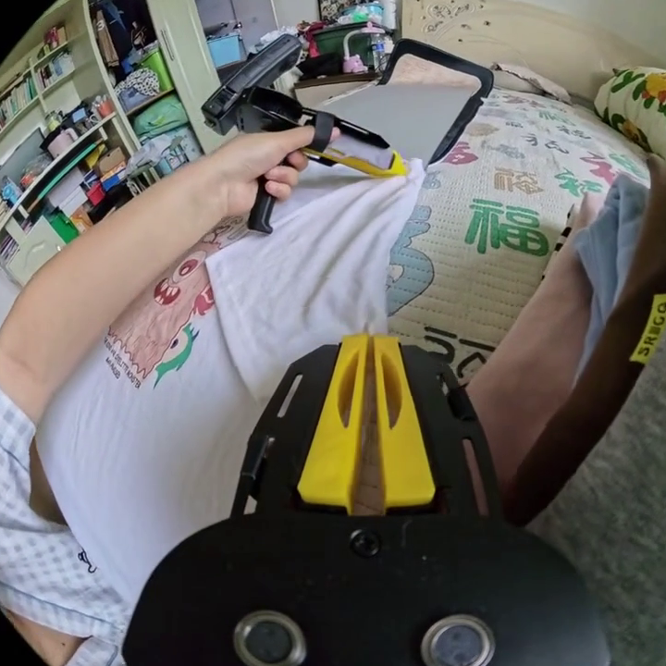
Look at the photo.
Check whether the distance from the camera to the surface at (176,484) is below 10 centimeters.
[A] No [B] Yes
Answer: A
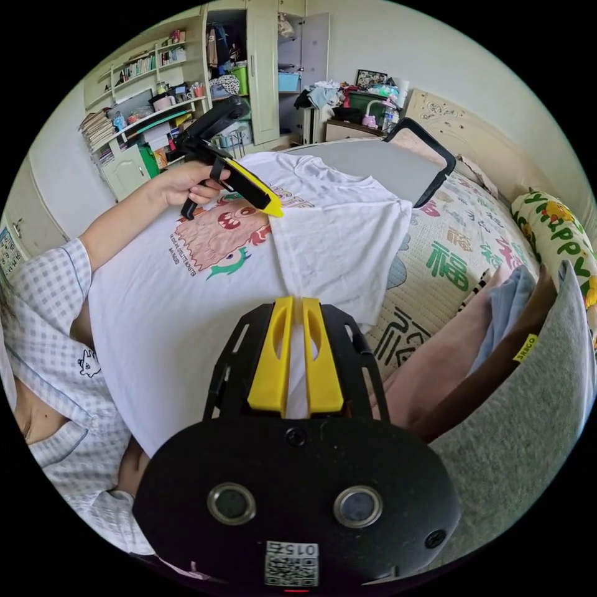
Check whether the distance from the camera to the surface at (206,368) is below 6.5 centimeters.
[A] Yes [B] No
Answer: B
